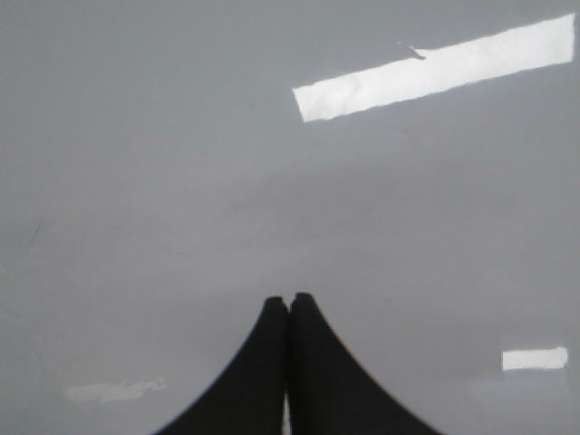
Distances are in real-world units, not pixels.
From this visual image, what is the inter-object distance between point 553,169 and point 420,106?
71mm

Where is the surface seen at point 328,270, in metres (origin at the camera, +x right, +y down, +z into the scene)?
(0.018, 0.033, 0.234)

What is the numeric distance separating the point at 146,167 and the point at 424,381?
0.195 m

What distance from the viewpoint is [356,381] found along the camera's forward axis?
0.076 meters

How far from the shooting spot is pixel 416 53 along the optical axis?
24.1 cm

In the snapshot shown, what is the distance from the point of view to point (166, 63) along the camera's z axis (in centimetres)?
28.1

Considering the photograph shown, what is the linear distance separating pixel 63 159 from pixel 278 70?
0.150 m

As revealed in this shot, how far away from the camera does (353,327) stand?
227 millimetres

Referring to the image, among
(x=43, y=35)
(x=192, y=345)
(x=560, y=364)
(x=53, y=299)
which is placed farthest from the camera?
(x=43, y=35)

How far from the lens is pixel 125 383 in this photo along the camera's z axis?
24.9 centimetres

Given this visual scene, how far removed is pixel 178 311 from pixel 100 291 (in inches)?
2.07

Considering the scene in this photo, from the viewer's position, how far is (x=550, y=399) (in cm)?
20.3

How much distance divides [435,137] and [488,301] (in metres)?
0.086

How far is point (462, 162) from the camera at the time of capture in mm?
227

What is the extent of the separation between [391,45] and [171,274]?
177 millimetres

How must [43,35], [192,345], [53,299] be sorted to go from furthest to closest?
1. [43,35]
2. [53,299]
3. [192,345]

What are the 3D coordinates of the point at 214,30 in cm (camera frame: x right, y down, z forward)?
(-4.9, -11.0, 27.6)

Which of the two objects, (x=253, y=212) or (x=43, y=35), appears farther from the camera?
(x=43, y=35)

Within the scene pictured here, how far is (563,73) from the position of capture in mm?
223

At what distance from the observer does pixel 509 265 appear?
215mm

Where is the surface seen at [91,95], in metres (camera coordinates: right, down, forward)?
(-0.132, -0.073, 0.291)

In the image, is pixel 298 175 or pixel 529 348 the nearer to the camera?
pixel 529 348

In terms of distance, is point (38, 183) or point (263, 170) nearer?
point (263, 170)
